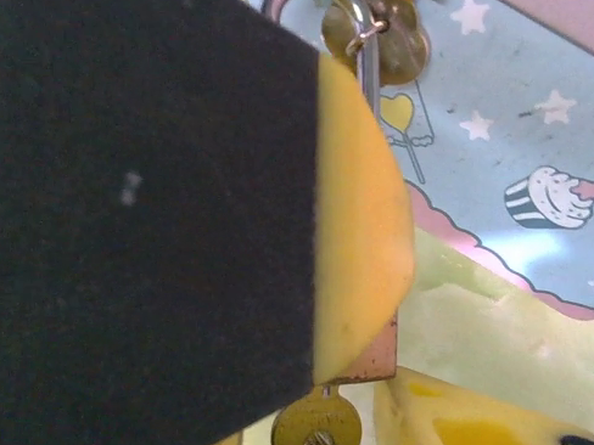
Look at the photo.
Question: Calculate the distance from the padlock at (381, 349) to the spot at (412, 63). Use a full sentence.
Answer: The Euclidean distance from the padlock at (381, 349) to the spot at (412, 63) measures 5.7 cm.

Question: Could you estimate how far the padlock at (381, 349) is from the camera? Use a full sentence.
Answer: The range from the camera to the padlock at (381, 349) is 8.0 cm.

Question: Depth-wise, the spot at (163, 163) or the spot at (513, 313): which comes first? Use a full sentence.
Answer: The spot at (163, 163) and the spot at (513, 313) differ in depth, and the closer of them is the spot at (163, 163).

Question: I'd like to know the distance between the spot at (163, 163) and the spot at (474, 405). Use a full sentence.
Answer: The 3D distance between the spot at (163, 163) and the spot at (474, 405) comes to 6.1 cm.

